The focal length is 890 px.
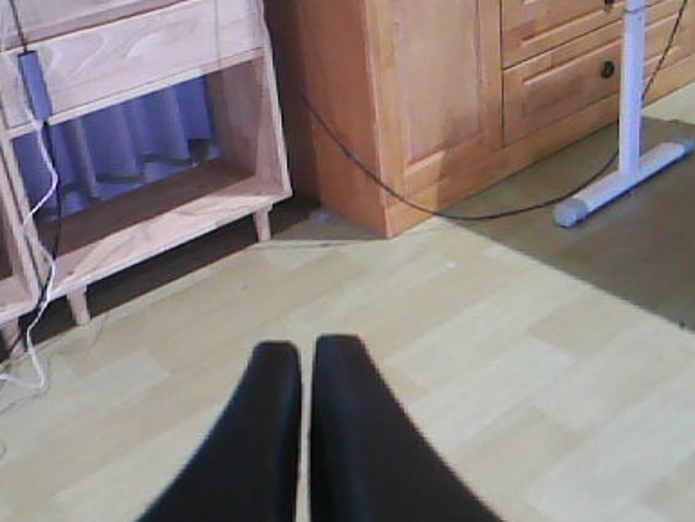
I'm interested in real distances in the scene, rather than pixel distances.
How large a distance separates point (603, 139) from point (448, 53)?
0.624 metres

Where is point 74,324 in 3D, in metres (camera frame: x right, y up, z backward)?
(-0.562, -0.130, -1.843)

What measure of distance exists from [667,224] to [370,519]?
2.005 metres

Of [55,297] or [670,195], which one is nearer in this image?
[55,297]

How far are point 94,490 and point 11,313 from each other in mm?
436

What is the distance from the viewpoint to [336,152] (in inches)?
79.48

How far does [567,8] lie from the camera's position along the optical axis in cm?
214.1

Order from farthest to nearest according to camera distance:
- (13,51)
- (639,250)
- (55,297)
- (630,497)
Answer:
1. (639,250)
2. (55,297)
3. (13,51)
4. (630,497)

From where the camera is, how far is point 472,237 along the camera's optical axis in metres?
1.991

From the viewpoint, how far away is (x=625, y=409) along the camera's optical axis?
1497mm

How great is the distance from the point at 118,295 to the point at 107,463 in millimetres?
511

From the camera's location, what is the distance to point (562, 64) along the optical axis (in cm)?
220.6

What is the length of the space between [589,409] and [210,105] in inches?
44.95

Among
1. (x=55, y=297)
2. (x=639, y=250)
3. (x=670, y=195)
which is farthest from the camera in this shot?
(x=670, y=195)

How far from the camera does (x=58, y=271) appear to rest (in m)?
1.800

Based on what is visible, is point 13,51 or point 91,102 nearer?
point 13,51

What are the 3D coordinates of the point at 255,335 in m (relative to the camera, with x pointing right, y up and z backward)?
(-0.180, -0.144, -1.756)

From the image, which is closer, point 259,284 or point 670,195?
point 259,284

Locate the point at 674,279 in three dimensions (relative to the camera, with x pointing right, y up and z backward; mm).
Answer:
(633, -32, -1792)

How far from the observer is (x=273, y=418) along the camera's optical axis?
0.313 ft

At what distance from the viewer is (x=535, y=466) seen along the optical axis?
1410 millimetres

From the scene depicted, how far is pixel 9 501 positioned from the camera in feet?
4.734

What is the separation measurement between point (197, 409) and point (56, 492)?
264mm
